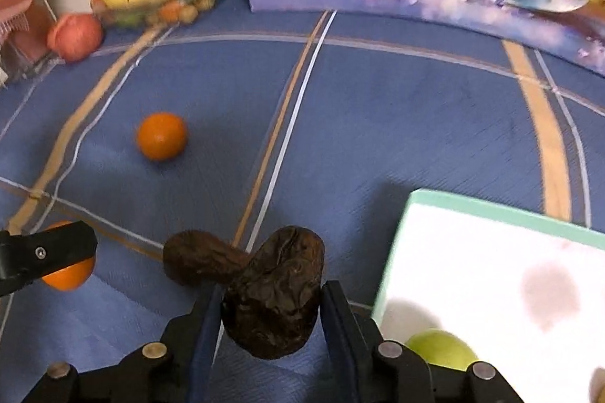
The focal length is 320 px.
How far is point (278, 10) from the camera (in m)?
0.323
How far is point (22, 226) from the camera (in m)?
0.243
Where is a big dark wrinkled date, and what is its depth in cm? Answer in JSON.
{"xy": [270, 302], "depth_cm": 10.5}
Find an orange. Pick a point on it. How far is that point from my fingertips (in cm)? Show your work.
Where the fingertips would meet: pixel (270, 295), depth ≈ 12.9 cm
Orange: pixel (162, 134), depth ≈ 22.2 cm
Forward = object depth - fingertip depth = 22.2 - 12.9 = 9.3 cm
Right of the fingertips ≈ -7.8 cm
Down from the fingertips ≈ -8.9 cm
Total distance = sqrt(forward^2 + right^2 + down^2) = sqrt(9.3^2 + (-7.8)^2 + (-8.9)^2) = 15.1 cm
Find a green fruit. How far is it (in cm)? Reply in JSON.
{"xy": [440, 347], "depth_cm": 11.4}
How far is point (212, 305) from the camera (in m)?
0.100
